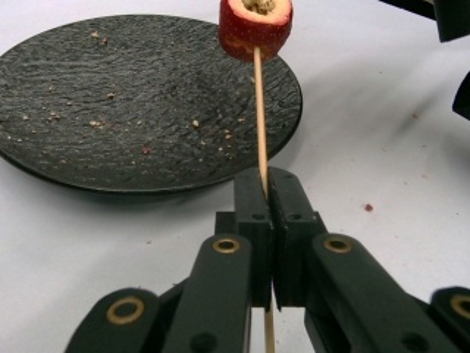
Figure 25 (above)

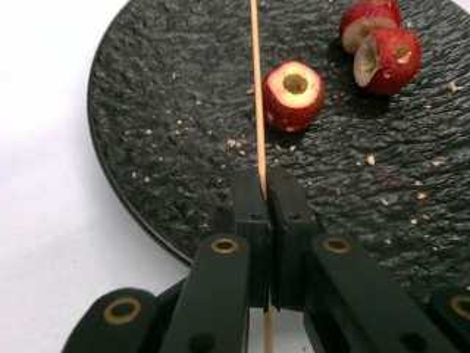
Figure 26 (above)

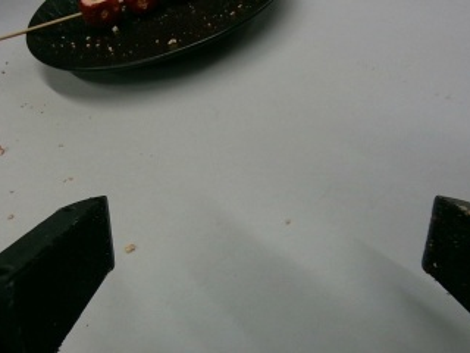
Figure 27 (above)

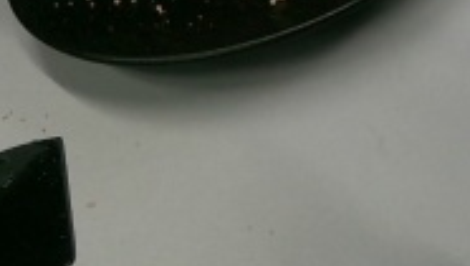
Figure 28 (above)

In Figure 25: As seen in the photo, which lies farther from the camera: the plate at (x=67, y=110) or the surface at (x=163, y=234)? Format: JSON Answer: {"result": "plate at (x=67, y=110)"}
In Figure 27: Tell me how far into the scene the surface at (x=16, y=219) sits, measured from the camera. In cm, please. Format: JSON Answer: {"result_cm": 16.1}
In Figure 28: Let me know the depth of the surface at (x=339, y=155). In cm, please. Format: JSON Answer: {"result_cm": 16.8}
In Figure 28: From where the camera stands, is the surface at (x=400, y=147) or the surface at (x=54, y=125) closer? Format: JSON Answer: {"result": "surface at (x=400, y=147)"}
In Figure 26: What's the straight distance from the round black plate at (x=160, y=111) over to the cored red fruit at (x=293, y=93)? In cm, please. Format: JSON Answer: {"result_cm": 6.1}
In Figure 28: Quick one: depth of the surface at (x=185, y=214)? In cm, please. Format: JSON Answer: {"result_cm": 17.2}
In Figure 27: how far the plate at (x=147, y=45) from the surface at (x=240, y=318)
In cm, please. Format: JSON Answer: {"result_cm": 18.3}
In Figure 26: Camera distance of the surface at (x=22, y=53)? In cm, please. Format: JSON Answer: {"result_cm": 17.4}
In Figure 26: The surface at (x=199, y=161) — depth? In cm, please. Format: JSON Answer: {"result_cm": 13.7}
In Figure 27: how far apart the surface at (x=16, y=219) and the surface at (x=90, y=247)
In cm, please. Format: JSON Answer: {"result_cm": 11.1}
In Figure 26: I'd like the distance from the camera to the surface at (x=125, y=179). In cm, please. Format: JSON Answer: {"result_cm": 12.0}
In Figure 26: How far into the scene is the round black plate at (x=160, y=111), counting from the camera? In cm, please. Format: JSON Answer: {"result_cm": 14.4}
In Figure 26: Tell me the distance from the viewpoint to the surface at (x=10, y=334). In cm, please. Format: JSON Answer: {"result_cm": 11.6}
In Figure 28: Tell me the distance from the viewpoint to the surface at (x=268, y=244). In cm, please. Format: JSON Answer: {"result_cm": 15.8}
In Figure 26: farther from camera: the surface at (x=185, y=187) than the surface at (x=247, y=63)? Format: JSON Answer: {"result": false}
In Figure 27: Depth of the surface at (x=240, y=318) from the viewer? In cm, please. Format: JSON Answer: {"result_cm": 11.3}
